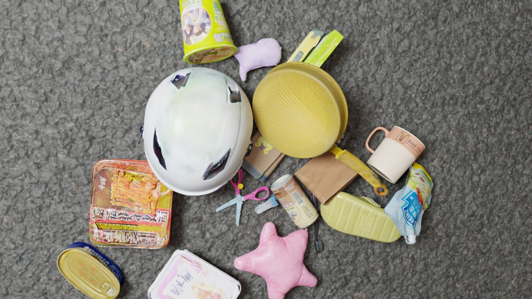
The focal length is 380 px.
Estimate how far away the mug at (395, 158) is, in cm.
86.8
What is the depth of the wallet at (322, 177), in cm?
85.5
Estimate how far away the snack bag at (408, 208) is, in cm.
84.6
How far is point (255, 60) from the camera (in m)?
0.81
